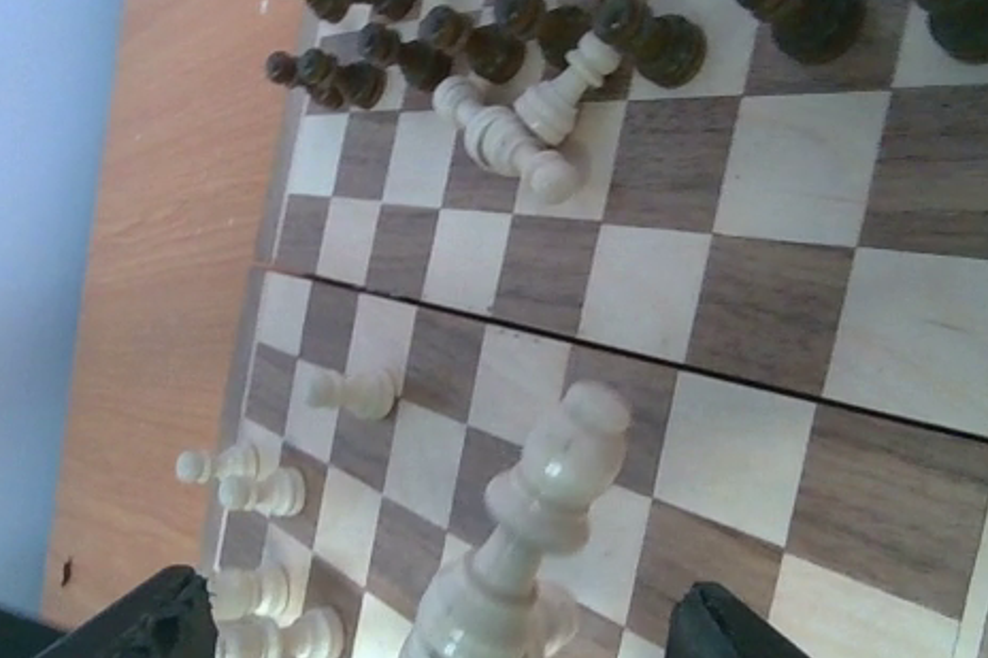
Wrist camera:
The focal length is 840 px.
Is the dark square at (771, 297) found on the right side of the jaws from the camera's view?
Yes.

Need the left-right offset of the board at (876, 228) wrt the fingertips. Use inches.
Right by 3.0 in.

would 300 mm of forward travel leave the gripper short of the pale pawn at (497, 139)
No.

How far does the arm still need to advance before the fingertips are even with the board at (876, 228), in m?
0.073 m.

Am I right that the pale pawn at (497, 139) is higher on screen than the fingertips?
Yes.

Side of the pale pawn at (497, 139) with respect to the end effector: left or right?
Right.

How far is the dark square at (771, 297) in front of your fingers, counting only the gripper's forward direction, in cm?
7.9 cm.

